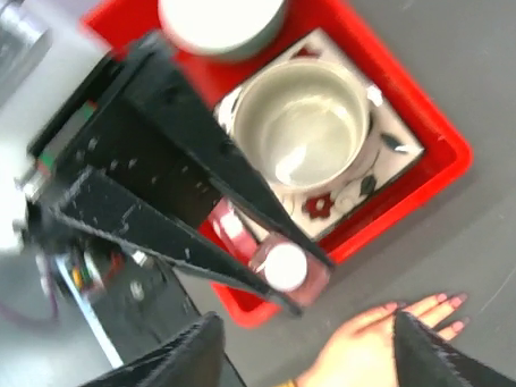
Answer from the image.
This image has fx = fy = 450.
Q: Relative to the gripper's fingertips, which is farther away, the flowered plate at (394, 154) or the cap at (286, 266)?
A: The flowered plate
Q: Is the end effector positioned to the left of the metal cup at (297, 126)? True or false?
A: False
Q: right or left: where does the metal cup at (297, 126) have to go to get to the nails at (458, 301)?
A: Right
Q: Would getting the cap at (286, 266) to the nails at (458, 301) involve moving it closer to the camera or farther from the camera?
A: Farther
